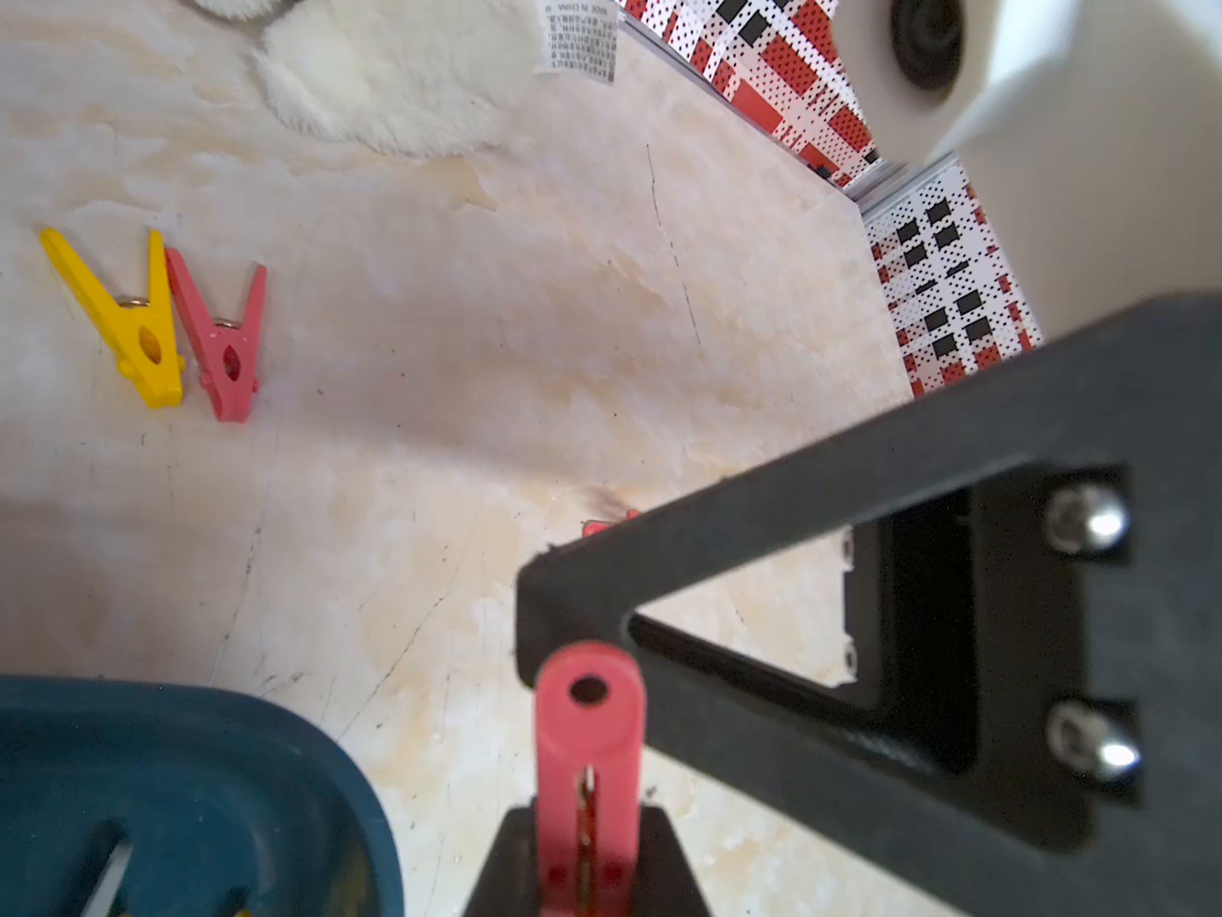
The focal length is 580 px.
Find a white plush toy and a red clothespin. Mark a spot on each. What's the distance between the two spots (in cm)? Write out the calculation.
White plush toy: at (410, 76), depth: about 22.9 cm
Red clothespin: at (587, 690), depth: about 7.0 cm
Difference in the image plane: about 19.3 cm
Depth difference = 22.9 - 7.0 = 15.9 cm
Distance = sqrt(difference in the image plane^2 + depth difference^2) = sqrt(19.3^2 + 15.9^2) = 25.0 cm
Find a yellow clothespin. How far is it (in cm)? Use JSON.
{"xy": [135, 324], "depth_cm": 17.3}
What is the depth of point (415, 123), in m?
0.246
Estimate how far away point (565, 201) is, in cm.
33.4
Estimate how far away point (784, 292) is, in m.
0.475
